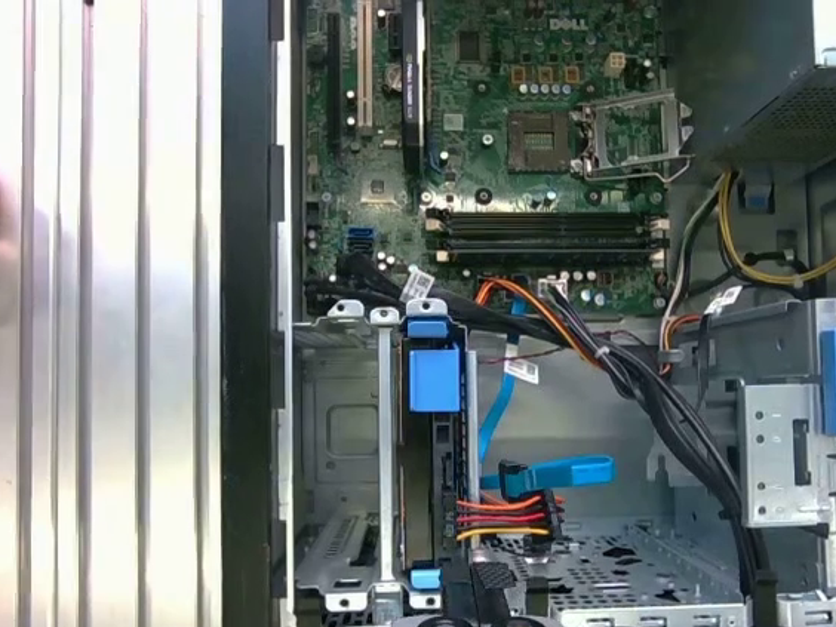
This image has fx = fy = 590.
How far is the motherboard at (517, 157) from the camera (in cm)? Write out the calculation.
Real size: about 24.4 cm
Endpoints: (308, 156), (683, 159)
Size in the image = sqrt((683 - 308)^2 + (159 - 156)^2) = 375 px
Distance = focal length * real size / size in the image = 590 * 24.4 / 375 = 38.4 cm
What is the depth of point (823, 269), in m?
0.346
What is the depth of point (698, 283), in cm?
40.9
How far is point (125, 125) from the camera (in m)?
0.408
